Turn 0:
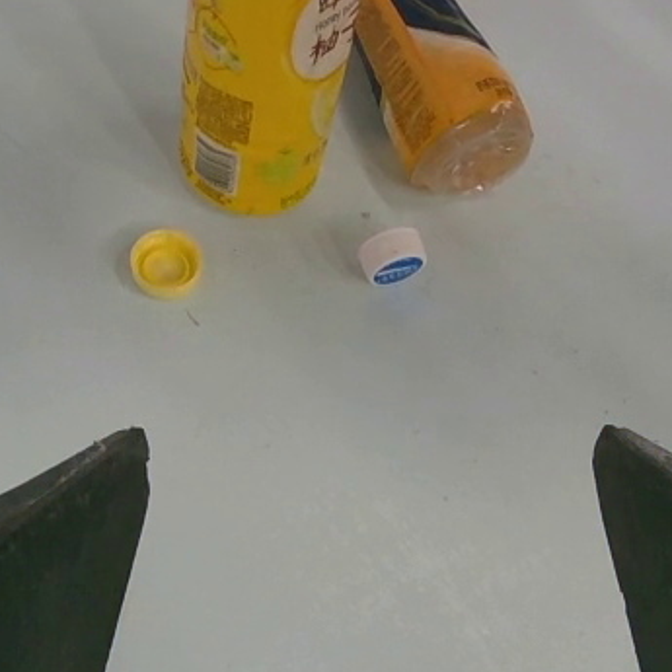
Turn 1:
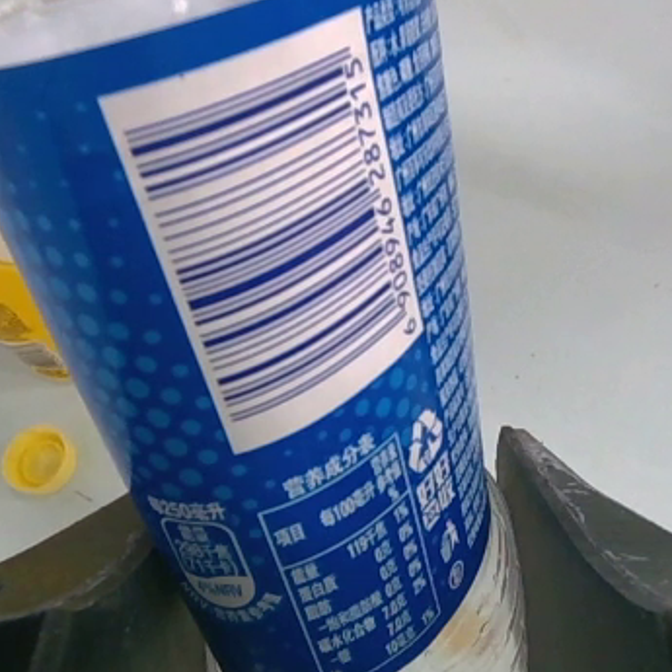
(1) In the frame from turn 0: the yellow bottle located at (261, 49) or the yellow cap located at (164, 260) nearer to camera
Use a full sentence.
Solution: Of the two, the yellow bottle located at (261, 49) and the yellow cap located at (164, 260), the one nearest the camera is the yellow bottle.
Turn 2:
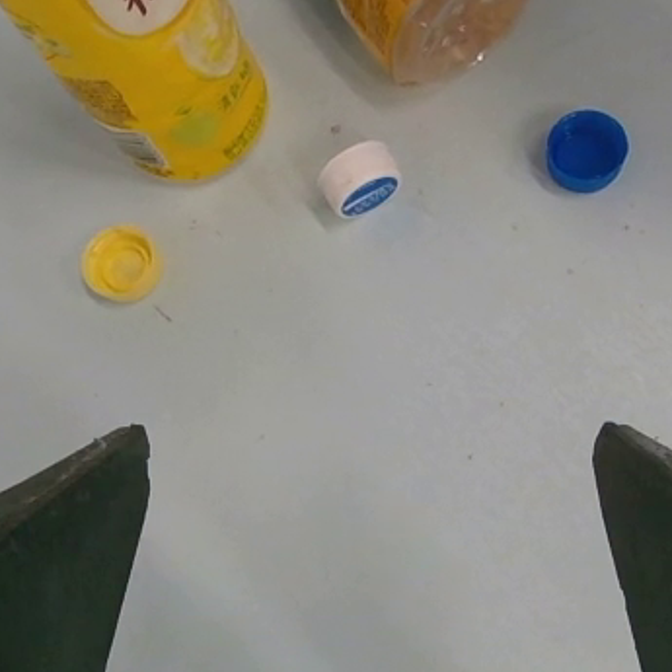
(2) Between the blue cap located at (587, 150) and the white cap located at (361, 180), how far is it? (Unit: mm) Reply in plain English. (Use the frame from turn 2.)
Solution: Straight-line distance, the white cap located at (361, 180) to the blue cap located at (587, 150): 90 mm.
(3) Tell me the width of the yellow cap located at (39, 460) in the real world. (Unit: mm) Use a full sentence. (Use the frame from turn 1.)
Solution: Width-wise, the yellow cap located at (39, 460) comes in at 34 mm.
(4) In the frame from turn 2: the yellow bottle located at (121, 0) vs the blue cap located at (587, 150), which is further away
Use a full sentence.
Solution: For the yellow bottle located at (121, 0) versus the blue cap located at (587, 150), the deeper object is the blue cap.
